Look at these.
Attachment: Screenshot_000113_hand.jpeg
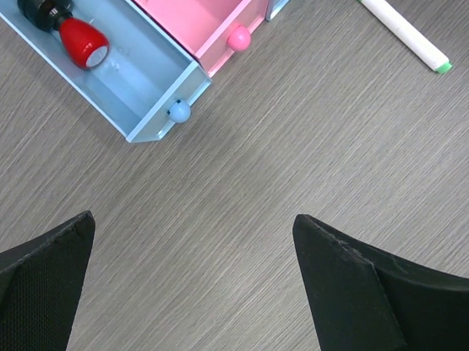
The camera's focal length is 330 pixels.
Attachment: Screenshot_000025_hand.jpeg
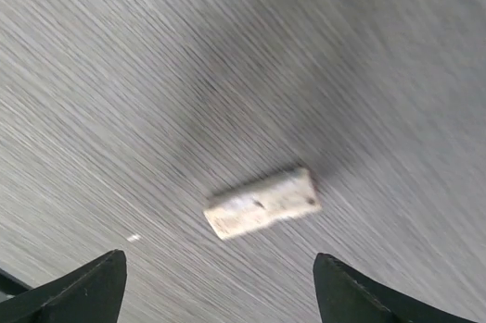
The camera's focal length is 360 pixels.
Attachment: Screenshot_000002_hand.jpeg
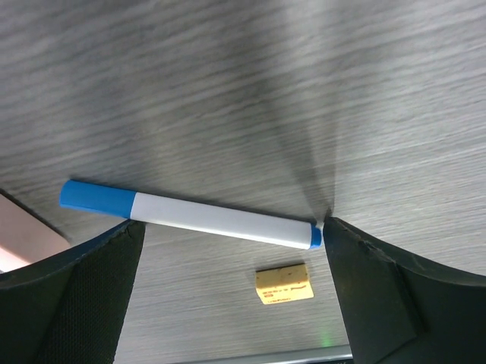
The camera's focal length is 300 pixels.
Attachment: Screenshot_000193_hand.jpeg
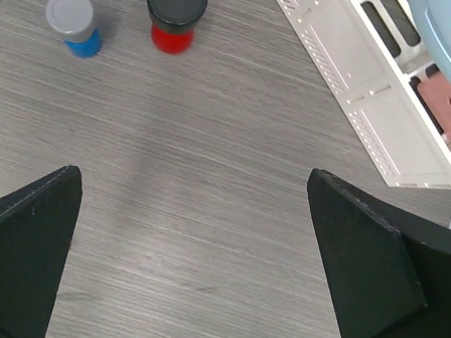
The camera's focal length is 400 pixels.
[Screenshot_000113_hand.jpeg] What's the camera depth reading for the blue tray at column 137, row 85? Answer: 30.7cm
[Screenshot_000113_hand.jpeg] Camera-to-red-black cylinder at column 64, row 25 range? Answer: 27.9cm
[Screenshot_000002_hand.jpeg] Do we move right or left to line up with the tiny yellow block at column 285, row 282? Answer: right
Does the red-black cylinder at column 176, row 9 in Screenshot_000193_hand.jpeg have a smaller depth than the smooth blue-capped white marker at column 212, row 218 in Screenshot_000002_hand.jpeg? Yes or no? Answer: no
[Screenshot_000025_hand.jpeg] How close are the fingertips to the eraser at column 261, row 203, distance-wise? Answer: 4.0cm
